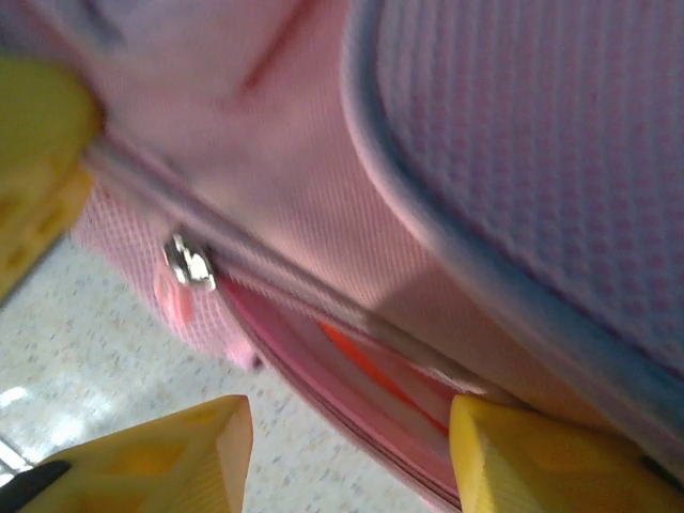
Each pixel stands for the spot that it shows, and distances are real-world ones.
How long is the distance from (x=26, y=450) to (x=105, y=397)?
90 millimetres

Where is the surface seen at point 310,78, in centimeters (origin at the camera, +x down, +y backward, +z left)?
(-3.4, -7.7, 0.6)

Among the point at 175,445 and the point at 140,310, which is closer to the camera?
the point at 175,445

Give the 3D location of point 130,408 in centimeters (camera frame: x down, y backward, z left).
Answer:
(8.8, -24.6, 12.6)

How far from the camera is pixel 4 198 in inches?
3.02

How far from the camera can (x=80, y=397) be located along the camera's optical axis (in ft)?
0.850

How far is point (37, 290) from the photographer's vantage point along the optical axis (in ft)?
0.862

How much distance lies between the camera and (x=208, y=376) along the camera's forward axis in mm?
224

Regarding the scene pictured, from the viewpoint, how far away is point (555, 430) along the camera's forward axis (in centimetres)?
7.1

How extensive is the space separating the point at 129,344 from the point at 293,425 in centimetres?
10.9

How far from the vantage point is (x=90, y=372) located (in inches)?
10.00

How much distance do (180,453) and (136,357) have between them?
0.196 meters

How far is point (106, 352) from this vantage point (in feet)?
0.813

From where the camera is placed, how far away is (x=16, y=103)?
0.259ft

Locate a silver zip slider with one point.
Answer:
[188,262]

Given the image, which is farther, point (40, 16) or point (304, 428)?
point (304, 428)

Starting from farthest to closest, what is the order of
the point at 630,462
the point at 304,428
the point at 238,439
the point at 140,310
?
the point at 140,310 → the point at 304,428 → the point at 238,439 → the point at 630,462
